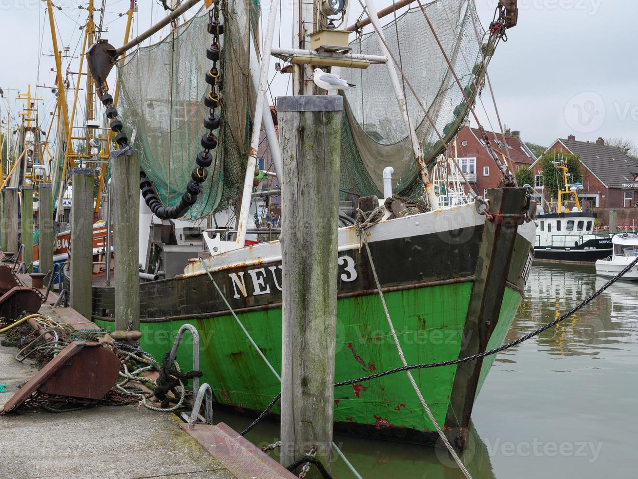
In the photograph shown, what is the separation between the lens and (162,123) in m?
9.96

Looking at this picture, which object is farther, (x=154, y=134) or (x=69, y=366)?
(x=154, y=134)

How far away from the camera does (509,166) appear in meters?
6.79

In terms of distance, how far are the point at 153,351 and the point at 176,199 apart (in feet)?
7.39

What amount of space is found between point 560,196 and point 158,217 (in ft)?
144

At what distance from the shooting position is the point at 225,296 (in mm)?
8180

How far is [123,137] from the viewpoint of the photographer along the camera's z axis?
1011cm

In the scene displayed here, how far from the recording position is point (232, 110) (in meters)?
8.49

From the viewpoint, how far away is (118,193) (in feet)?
25.6

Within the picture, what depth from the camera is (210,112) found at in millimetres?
8344

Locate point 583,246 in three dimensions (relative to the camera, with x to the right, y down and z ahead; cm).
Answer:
(1549, 39, 3984)

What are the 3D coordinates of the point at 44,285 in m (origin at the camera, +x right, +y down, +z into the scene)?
(-5.92, 0.98, 14.65)

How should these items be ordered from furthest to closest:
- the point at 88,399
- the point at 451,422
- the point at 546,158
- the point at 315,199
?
1. the point at 546,158
2. the point at 451,422
3. the point at 88,399
4. the point at 315,199

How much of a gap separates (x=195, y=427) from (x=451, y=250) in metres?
3.10

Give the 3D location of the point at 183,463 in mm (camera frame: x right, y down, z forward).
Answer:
(-881, 1455, 4434)

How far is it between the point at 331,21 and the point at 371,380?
417 cm

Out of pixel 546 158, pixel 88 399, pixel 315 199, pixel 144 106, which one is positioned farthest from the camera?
pixel 546 158

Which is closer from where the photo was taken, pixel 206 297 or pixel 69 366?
pixel 69 366

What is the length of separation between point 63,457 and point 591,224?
1656 inches

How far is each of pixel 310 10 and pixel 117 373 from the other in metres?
5.04

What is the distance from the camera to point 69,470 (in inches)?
170

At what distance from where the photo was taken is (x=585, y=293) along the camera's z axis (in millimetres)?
26562

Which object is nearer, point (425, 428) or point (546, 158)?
point (425, 428)
